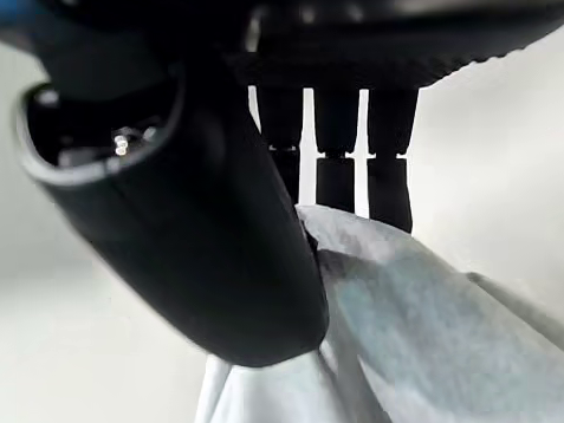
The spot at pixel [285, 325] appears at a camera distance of 3.4 inches.
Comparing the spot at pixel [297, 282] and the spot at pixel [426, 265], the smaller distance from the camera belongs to the spot at pixel [297, 282].
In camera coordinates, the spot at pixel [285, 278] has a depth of 3.1 inches.
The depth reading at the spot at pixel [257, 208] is 2.6 inches.
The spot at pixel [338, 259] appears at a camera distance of 4.8 inches.
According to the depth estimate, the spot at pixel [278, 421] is 4.9 inches from the camera.
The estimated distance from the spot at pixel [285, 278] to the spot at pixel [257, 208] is 0.8 inches.
